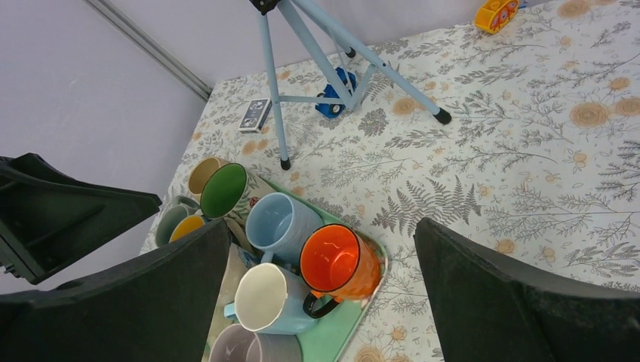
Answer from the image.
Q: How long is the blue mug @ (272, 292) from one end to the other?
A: 120 millimetres
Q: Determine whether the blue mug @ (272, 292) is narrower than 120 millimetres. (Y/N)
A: Y
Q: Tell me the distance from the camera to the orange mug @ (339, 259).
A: 486 millimetres
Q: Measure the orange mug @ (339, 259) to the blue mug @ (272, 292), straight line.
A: 116 millimetres
